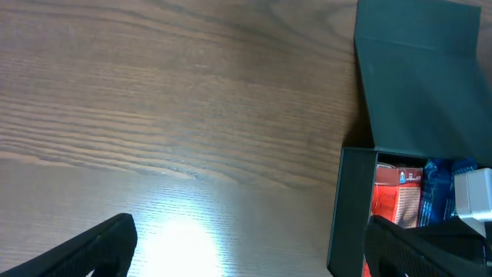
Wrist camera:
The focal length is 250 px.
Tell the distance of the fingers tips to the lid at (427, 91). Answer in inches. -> Around 14 inches
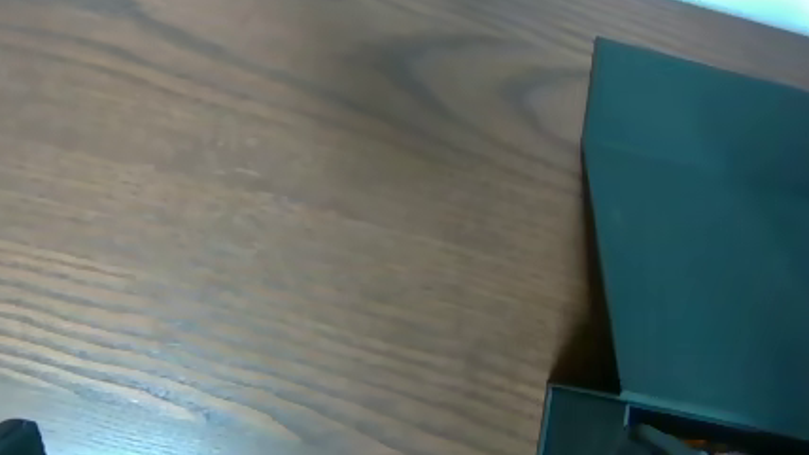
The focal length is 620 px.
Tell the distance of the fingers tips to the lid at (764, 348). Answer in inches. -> Around 14 inches
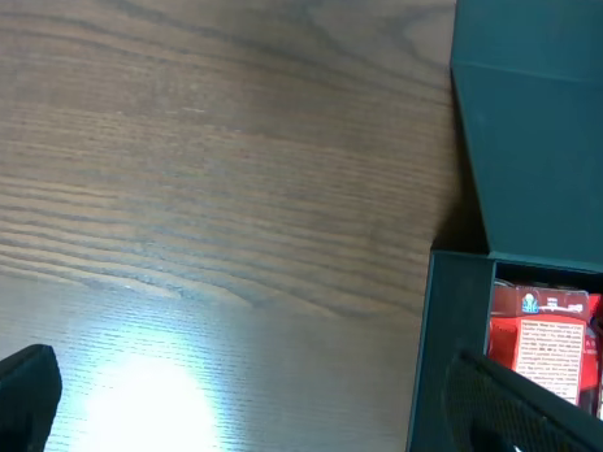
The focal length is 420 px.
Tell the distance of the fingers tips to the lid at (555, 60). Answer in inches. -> Around 17 inches
